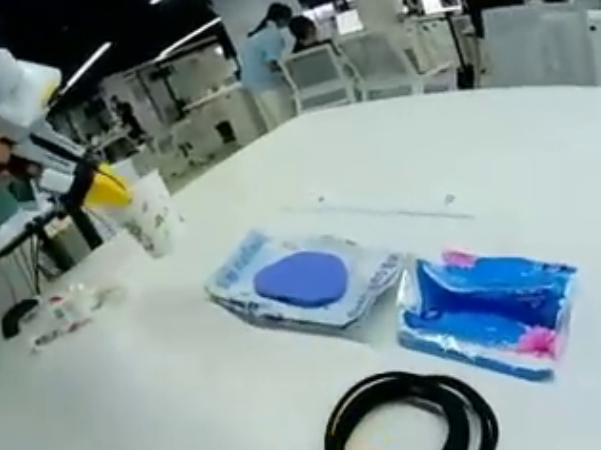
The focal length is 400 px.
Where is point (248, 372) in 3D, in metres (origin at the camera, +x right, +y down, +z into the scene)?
(-0.042, 0.125, 0.324)

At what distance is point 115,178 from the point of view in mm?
367

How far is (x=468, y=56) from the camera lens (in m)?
3.02

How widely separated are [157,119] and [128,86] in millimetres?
639

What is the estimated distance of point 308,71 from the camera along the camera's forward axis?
9.978 ft

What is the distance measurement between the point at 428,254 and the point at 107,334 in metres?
0.40

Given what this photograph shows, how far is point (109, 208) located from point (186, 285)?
0.567 feet

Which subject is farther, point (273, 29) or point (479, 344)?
point (273, 29)

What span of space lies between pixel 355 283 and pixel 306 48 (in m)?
2.99

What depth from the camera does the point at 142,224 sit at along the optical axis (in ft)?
1.29

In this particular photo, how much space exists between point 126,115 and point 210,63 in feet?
4.57

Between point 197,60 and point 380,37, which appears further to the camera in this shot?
point 197,60

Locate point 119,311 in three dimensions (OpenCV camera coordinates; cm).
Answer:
(-25.0, 11.7, 50.9)

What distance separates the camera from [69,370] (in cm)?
41.3

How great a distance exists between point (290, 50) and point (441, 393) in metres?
3.36

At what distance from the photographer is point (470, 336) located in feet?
0.89

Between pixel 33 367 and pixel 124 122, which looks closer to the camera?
pixel 33 367

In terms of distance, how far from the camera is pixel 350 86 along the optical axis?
296.8cm

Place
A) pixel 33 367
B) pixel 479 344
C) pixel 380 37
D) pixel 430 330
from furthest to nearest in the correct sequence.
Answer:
pixel 380 37, pixel 33 367, pixel 430 330, pixel 479 344

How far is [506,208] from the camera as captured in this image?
41.0cm

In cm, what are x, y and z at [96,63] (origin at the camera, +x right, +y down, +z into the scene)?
(-269.8, -236.5, 479.0)

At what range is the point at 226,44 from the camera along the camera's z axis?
5444 mm

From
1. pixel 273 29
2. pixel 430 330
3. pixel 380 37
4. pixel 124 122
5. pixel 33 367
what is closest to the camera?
pixel 430 330
